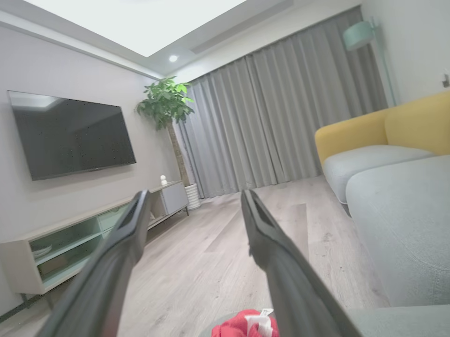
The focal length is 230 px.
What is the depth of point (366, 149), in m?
1.939
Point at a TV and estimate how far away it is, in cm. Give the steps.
Pixel: (70, 134)
Opposite edges: (67, 98), (80, 172)
Span in the image = sqrt((80 - 67)^2 + (172 - 98)^2) = 75 px
Real span: about 71.3 cm
Depth = focal length * real span / span in the image = 230 * 71.3 / 75 = 218.7 cm
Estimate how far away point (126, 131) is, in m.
2.746
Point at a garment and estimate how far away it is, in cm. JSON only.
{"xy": [243, 325], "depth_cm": 27.7}
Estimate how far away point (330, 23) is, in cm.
295.8
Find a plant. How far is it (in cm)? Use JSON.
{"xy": [167, 100], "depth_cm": 308.4}
